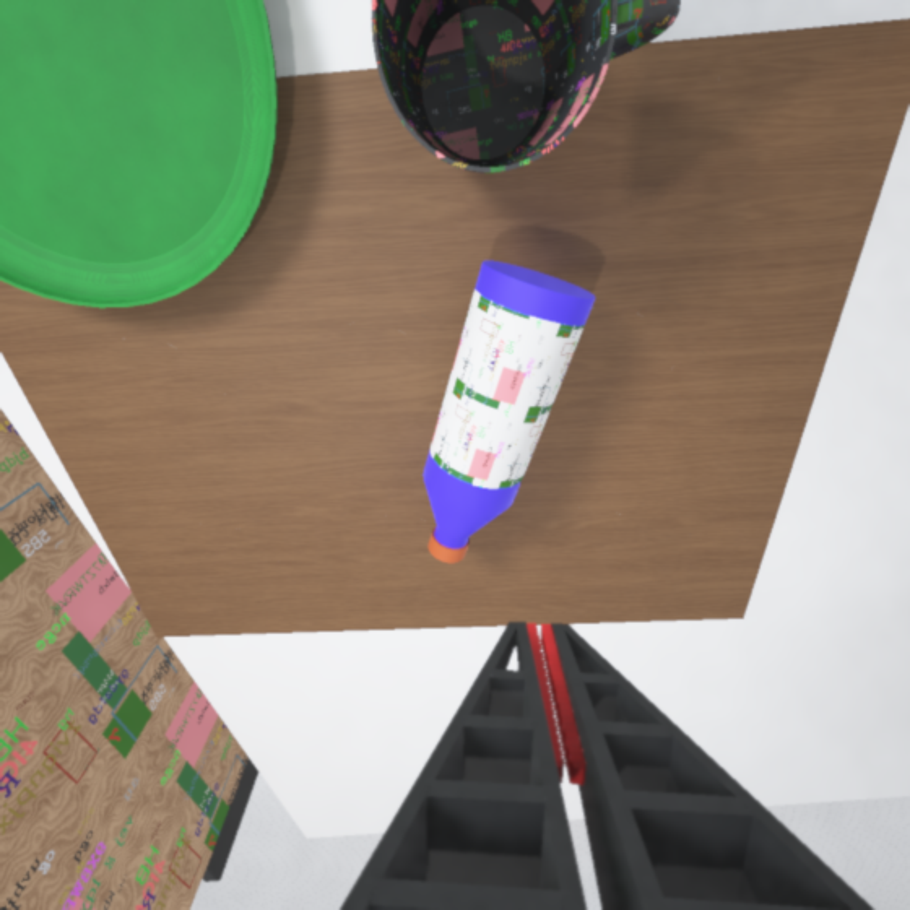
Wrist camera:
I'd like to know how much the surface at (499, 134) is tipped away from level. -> Approximately 0°
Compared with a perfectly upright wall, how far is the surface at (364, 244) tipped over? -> Approximately 90°
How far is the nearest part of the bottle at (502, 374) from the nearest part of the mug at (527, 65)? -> Approximately 45 millimeters
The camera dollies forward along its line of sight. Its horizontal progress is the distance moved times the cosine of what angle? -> Approximately 61°
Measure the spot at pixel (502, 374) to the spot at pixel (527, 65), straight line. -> Approximately 161 millimeters
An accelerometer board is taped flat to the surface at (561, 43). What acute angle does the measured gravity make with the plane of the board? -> Approximately 6°
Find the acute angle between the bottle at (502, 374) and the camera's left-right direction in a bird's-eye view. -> Approximately 75°
